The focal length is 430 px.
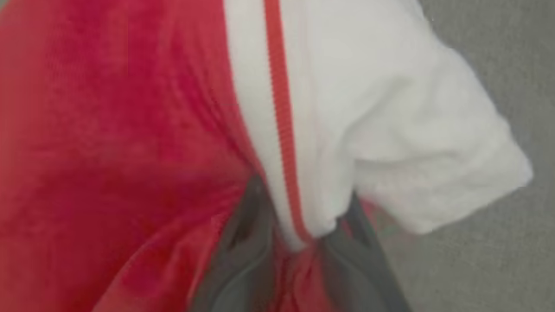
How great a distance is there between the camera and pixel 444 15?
225 mm

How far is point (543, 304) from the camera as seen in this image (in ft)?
0.579

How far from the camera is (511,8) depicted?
0.237m

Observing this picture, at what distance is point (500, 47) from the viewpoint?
224 millimetres

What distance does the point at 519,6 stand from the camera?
0.784 feet

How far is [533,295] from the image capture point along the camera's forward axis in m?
0.177

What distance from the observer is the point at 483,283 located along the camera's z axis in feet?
0.568

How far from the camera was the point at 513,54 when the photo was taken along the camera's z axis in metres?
0.224
